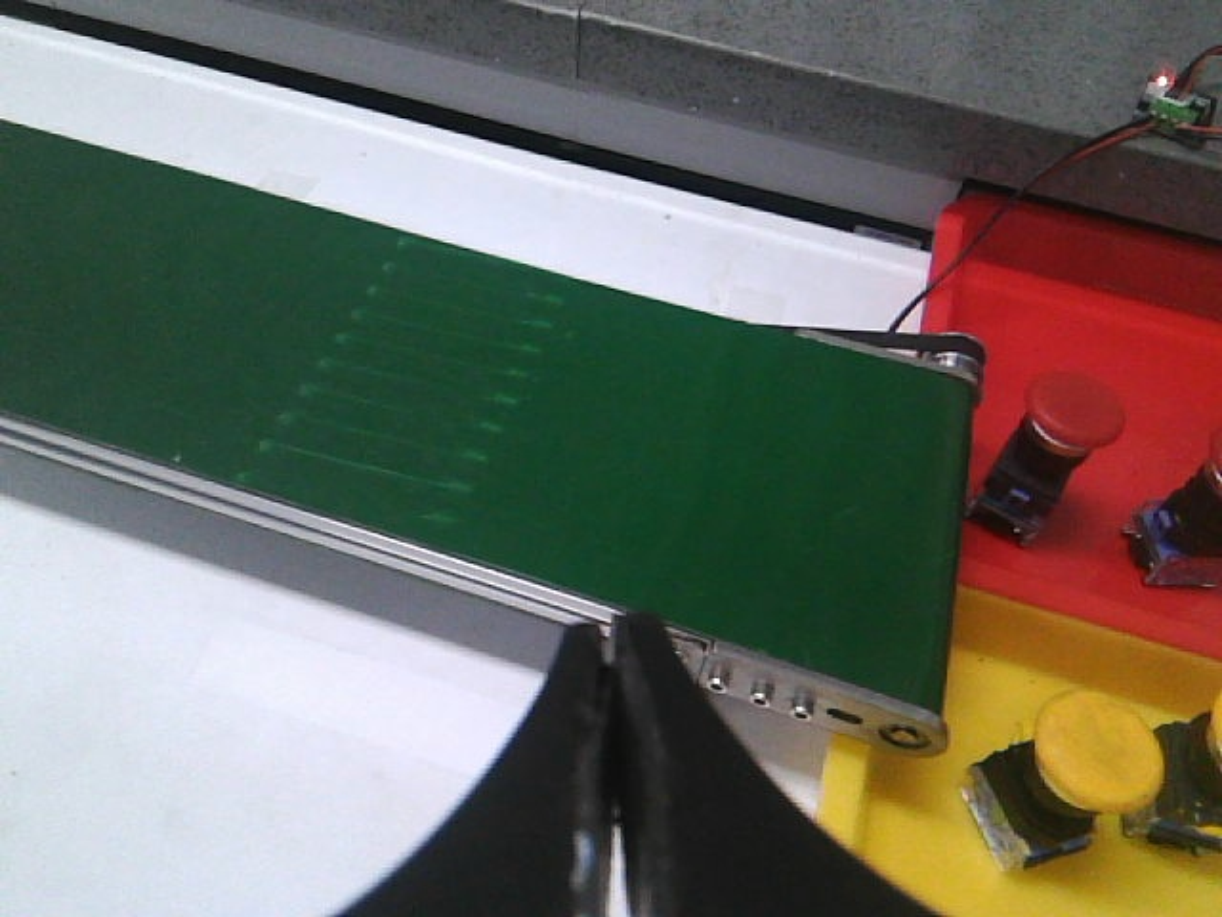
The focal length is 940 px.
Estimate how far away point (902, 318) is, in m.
0.475
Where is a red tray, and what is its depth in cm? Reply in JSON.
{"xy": [1110, 300], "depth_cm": 52.3}
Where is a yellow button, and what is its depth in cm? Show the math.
Location: (1096, 749)
Opposite edges: (1034, 746), (1162, 757)
Span in pixels = √((1162 − 1034)² + (757 − 746)²) = 128 px
True span ≈ 3.9 cm
Depth = focal length × true span / span in pixels = 940 × 3.9 / 128 = 28.6 cm
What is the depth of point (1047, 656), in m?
0.385
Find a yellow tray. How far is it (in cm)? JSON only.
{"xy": [898, 810], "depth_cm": 35.4}
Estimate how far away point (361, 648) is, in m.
0.379
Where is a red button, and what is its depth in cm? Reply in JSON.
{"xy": [1075, 409], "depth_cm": 37.6}
